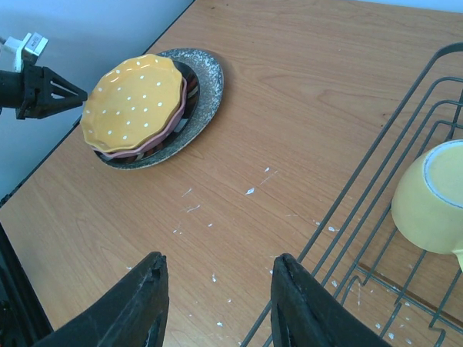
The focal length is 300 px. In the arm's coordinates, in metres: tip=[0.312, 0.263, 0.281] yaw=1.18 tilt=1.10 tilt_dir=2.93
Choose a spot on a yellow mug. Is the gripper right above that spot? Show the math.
Yellow mug: at (428, 198)
Spot straight below the gripper: (313, 327)
Gap right in the picture ~ 0.109 m
Gap up in the picture ~ 0.073 m
Picture right, in the arm's axes = (cos(yaw), sin(yaw)) = (cos(1.18), sin(1.18)) = (0.381, 0.925)
Picture up, in the arm's axes = (-sin(yaw), cos(yaw)) = (-0.925, 0.381)
Move = gap right * picture right + gap up * picture up = 0.109 * (0.381, 0.925) + 0.073 * (-0.925, 0.381) = (-0.026, 0.129) m
New position = tip + move = (0.312, 0.263) + (-0.026, 0.129) = (0.286, 0.392) m
Length of the move = sqrt((-0.026)**2 + 0.129**2) = 0.132 m
Lined up (within 0.02 m)? 0.132 >= 0.02, so no
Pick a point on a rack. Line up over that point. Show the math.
Rack: at (368, 231)
Spot straight below the gripper: (313, 327)
Gap right in the picture ~ 0.075 m
Gap up in the picture ~ 0.090 m
Picture right, in the arm's axes = (cos(yaw), sin(yaw)) = (cos(1.18), sin(1.18)) = (0.381, 0.925)
Picture up, in the arm's axes = (-sin(yaw), cos(yaw)) = (-0.925, 0.381)
Move = gap right * picture right + gap up * picture up = 0.075 * (0.381, 0.925) + 0.090 * (-0.925, 0.381) = (-0.055, 0.104) m
New position = tip + move = (0.312, 0.263) + (-0.055, 0.104) = (0.257, 0.367) m
Length of the move = sqrt((-0.055)**2 + 0.104**2) = 0.118 m
Lined up before the move (within 0.02 m)? 0.118 >= 0.02, so no
